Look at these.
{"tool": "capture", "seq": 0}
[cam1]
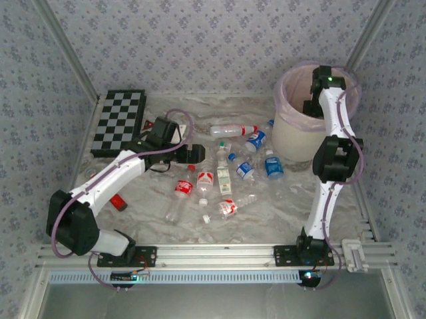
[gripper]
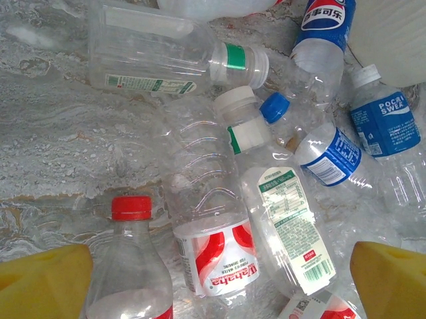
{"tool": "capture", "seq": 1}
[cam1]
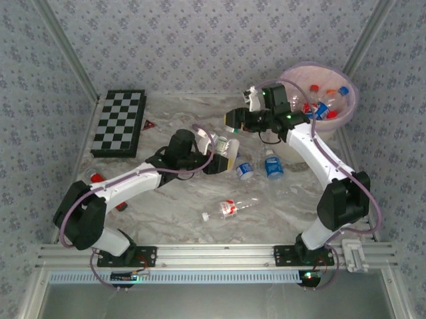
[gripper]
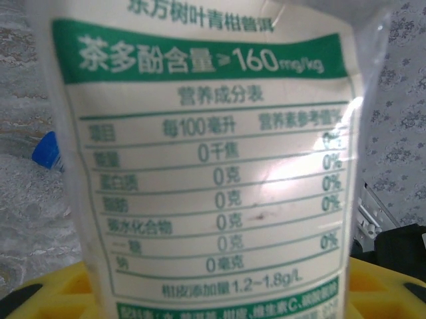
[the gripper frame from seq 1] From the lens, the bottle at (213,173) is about 5.1 cm away.
